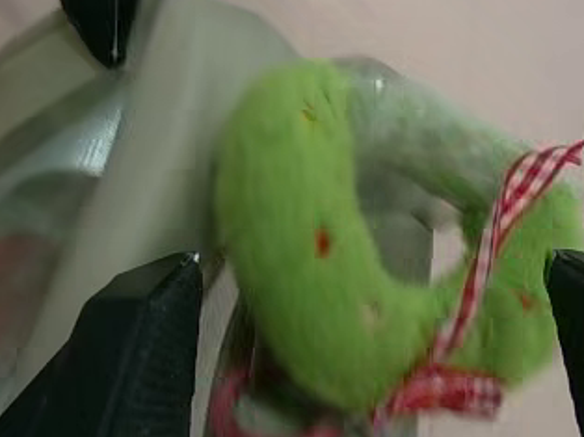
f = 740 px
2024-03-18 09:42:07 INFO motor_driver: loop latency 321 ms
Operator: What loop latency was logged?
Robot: 321 ms
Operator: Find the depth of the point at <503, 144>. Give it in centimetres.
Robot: 13.0 cm
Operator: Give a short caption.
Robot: Soft curved item near gripper fingers
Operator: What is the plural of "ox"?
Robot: Oxen
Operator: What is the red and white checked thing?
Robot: A gingham ribbon
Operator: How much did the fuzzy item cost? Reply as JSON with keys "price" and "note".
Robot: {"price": null, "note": "can't tell from the photo"}
